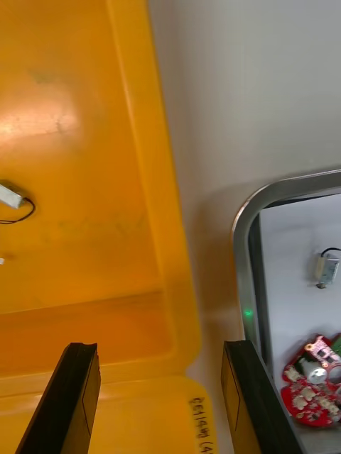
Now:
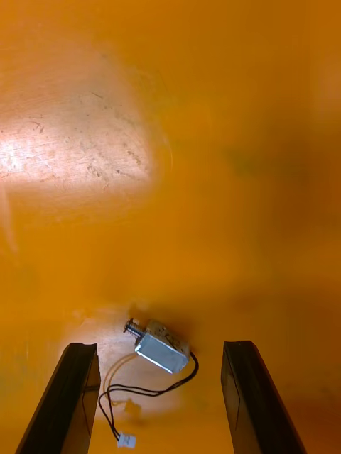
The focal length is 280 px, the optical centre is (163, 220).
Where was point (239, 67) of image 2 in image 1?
[29, 19]
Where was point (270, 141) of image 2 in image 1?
[55, 64]
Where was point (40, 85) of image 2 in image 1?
out of view
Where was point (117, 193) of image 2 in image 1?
out of view
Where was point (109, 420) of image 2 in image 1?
out of view
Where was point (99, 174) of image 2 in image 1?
out of view
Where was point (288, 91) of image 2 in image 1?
[60, 34]
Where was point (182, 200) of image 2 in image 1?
[11, 101]
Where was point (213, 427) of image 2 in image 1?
[56, 257]
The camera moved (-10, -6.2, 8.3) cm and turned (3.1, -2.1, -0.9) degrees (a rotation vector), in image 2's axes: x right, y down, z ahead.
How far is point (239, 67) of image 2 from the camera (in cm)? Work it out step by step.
In image 1: (29, 19)
Lens distortion: too large to triangulate
Depth ≈ 9.6 cm
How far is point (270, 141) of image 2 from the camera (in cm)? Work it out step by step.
In image 1: (55, 64)
Lens distortion: small
Corrected for the turn = (55, 64) rotated by (-3.1, 2.1, 0.9) degrees = (72, 84)
Disparity in x = 72 - 270 = -198 px
Pixels from centre = 72 - 163 = -91 px
Depth = (focal length * move right - pixels from centre * move ahead) / disparity = (280 * (-10) - (-91) * 8.3) / (-198) = (-2800 - (-755.3)) / (-198) = -2044.7 / (-198) = 10.3 cm
